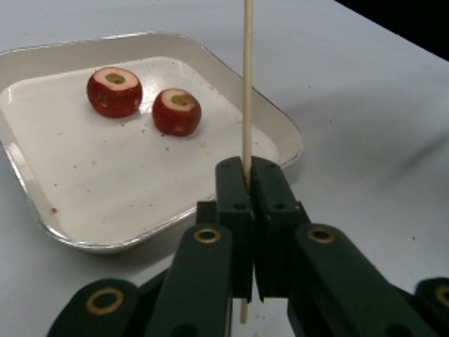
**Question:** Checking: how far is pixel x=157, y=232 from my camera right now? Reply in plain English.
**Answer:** I'd estimate 13.0 cm.

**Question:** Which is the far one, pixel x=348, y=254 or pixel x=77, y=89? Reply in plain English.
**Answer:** Pixel x=77, y=89 is further away.

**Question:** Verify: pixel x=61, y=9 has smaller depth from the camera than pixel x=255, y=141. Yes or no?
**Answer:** No

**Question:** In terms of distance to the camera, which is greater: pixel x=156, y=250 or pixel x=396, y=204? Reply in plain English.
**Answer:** Pixel x=396, y=204 is the farther one.

